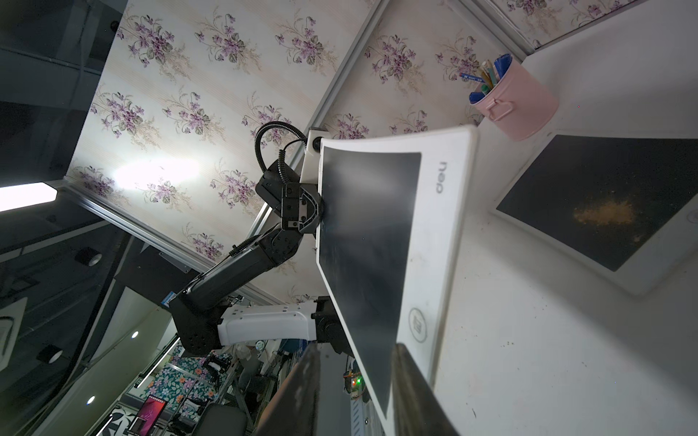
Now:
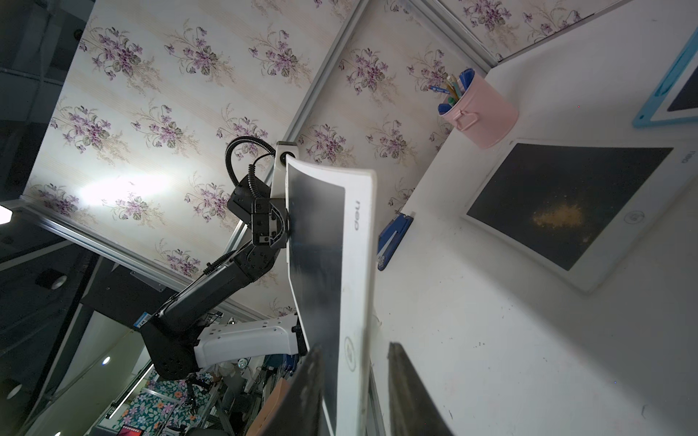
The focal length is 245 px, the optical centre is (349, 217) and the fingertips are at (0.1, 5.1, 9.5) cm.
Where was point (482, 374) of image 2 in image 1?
[510, 374]
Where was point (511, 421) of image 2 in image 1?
[542, 424]
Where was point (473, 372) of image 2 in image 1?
[500, 371]
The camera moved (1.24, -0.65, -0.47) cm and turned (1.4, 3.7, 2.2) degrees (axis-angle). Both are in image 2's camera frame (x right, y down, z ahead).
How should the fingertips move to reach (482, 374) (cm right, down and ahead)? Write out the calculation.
Same point in image 1: (510, 374)
Lens distortion: small
Corrected for the turn = (510, 374) rotated by (-1.4, -3.7, -2.2) degrees = (496, 370)
Disparity in x = 496 - 482 = 14 px
Pixels from centre = 496 - 349 = 147 px
Depth = (focal length · move right - pixels from centre · move ahead) / disparity = (245 · 1.24 - 147 · (-0.47)) / 14 = (303.8 - (-69.09)) / 14 = 372.89 / 14 = 26.6 cm
Right of the camera ≈ 14.4 cm
Down from the camera ≈ 16.0 cm
Offset = (right, down, depth) - fingertips = (14.4, 16.0, 26.6) - (0.1, 5.1, 9.5) = (14.3, 10.9, 17.1) cm
Between the fingers? no
